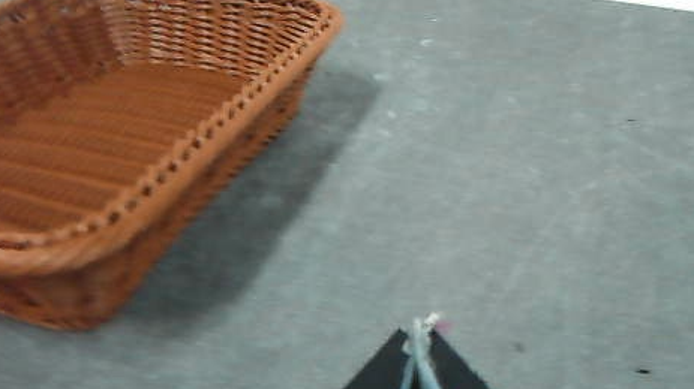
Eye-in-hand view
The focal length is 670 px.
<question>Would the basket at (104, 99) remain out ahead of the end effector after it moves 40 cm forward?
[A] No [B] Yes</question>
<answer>[A]</answer>
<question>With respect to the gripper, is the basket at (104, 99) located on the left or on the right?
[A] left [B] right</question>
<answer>[A]</answer>
